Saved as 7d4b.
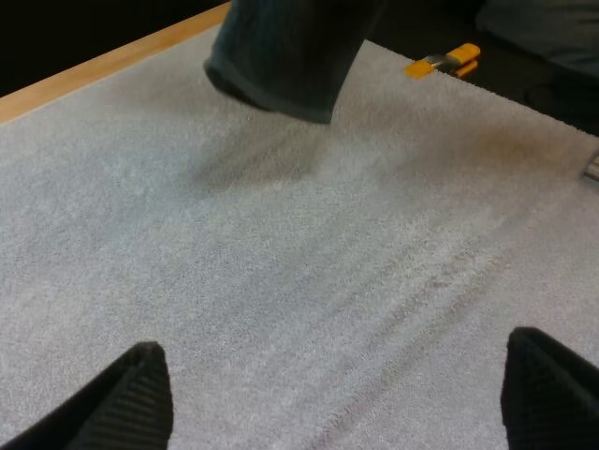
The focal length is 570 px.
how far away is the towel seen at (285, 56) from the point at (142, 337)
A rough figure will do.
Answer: 25 centimetres
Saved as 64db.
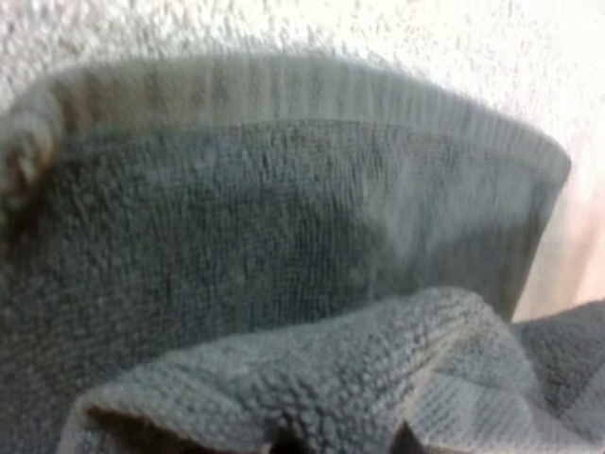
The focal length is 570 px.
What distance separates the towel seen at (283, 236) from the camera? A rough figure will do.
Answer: 13 centimetres
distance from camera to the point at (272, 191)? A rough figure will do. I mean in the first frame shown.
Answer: 57 centimetres
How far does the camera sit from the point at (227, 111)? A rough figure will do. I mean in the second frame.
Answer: 11 centimetres
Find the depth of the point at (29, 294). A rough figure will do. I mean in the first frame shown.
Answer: 48 centimetres
